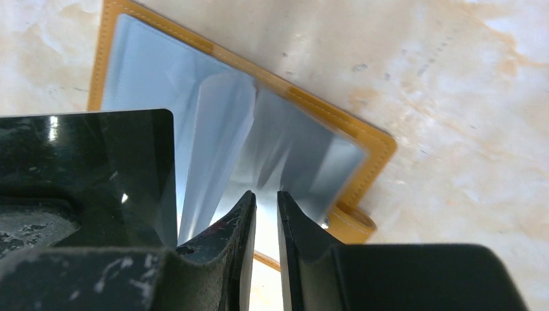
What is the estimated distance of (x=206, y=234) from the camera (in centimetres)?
8.8

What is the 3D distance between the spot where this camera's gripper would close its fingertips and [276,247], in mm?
42

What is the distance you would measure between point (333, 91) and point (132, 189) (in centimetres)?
9.5

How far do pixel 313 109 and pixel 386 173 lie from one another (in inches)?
1.93

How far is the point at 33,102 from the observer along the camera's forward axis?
0.572ft

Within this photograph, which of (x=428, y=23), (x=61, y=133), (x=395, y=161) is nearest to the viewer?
(x=61, y=133)

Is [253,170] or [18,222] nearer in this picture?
[18,222]

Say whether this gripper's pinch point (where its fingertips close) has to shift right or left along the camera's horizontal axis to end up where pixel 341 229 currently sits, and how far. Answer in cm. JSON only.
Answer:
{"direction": "right", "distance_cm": 3.9}

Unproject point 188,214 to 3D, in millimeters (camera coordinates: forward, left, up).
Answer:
(163, 50, -33)

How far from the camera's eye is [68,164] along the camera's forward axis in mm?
79

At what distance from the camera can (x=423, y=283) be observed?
31 millimetres

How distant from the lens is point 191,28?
0.138 metres

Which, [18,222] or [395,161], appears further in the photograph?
[395,161]

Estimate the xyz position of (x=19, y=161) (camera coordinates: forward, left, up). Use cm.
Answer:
(7.4, 6.9, -0.1)

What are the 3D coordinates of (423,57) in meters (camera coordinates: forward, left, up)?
(0.120, -0.065, 0.043)

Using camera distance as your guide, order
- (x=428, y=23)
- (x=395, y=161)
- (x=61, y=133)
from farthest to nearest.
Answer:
(x=395, y=161)
(x=428, y=23)
(x=61, y=133)

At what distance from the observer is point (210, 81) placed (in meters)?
0.136

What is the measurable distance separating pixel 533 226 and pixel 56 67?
10.61 inches

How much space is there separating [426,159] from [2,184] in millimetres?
159

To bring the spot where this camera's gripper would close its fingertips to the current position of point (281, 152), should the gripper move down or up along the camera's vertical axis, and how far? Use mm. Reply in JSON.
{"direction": "up", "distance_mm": 23}

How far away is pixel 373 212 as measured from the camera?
0.150 meters

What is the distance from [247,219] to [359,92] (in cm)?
7.8

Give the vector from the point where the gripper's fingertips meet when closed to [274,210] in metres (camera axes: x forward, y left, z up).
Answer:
(0.009, -0.004, -0.010)

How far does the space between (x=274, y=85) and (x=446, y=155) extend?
8.9 centimetres

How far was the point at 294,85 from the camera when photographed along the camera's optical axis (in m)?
0.136

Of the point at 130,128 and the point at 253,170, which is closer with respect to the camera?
the point at 130,128

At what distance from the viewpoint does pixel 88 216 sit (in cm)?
8.9
